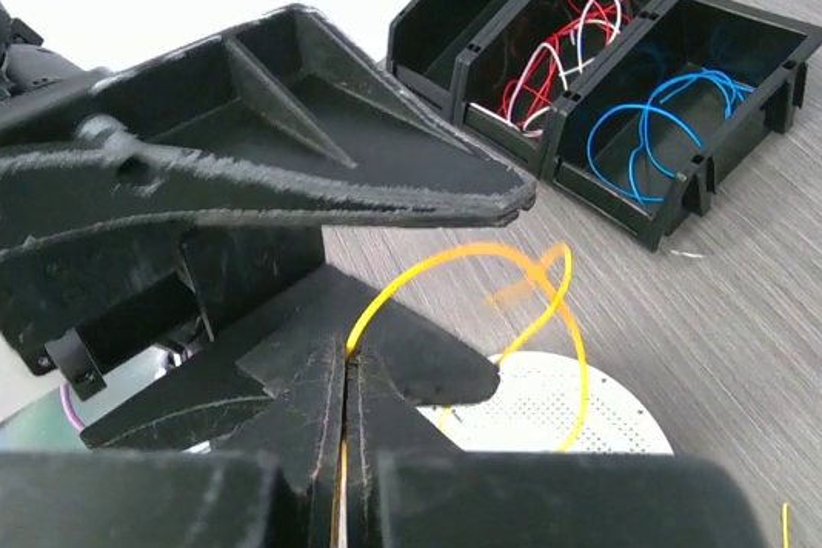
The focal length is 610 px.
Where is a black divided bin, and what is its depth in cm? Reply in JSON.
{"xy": [699, 33], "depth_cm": 49.2}
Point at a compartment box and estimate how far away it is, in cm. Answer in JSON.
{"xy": [494, 57], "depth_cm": 57.4}
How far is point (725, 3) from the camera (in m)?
0.45
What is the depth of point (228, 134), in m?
0.14
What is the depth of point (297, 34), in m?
0.16
